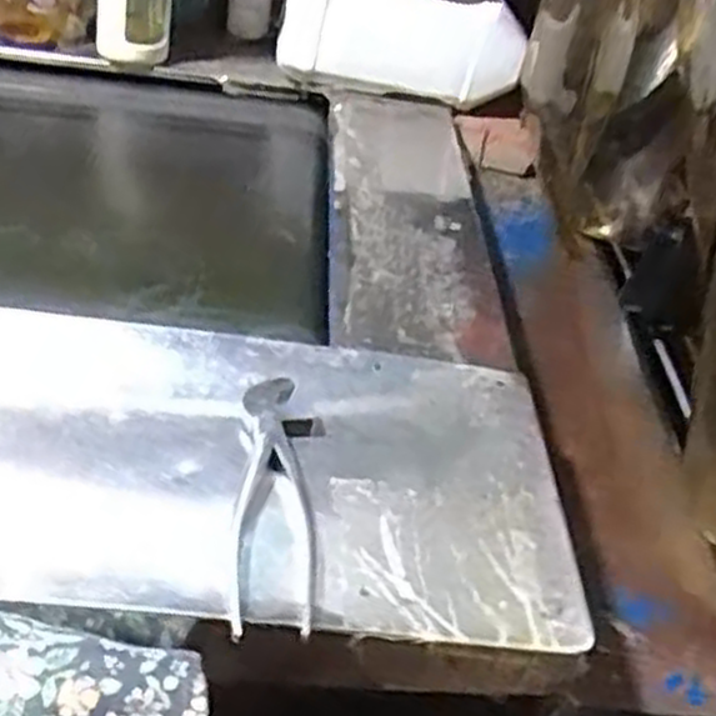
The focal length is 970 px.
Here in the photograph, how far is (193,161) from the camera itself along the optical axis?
0.94 metres

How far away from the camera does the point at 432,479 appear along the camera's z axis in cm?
58.2

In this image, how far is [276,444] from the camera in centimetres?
57.1

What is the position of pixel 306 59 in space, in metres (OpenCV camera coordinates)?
(-0.055, -0.323, 1.033)

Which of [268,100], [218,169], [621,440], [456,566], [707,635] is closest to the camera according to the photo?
[456,566]

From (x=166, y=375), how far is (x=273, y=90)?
536 millimetres

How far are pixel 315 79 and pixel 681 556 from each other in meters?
0.62

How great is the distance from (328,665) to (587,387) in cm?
39.7

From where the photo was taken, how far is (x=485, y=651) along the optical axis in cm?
49.6

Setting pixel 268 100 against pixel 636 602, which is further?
pixel 268 100

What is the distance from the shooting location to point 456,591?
1.697 ft

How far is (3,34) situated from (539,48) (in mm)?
580

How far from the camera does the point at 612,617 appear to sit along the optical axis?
24.49 inches

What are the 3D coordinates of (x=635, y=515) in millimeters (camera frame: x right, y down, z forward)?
(191, 108, 680)

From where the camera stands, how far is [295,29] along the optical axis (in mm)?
1004

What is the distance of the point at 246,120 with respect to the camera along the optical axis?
1013 mm

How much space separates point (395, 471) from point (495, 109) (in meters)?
0.61

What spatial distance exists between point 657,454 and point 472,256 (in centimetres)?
21.5

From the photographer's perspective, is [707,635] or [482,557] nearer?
[482,557]

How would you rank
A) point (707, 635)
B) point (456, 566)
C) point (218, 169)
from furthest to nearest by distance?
point (218, 169) > point (707, 635) > point (456, 566)

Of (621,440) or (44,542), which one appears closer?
(44,542)

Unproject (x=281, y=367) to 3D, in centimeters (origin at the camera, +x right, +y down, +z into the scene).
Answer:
(-5.1, 0.6, 63.9)

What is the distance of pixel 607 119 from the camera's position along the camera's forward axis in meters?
1.00
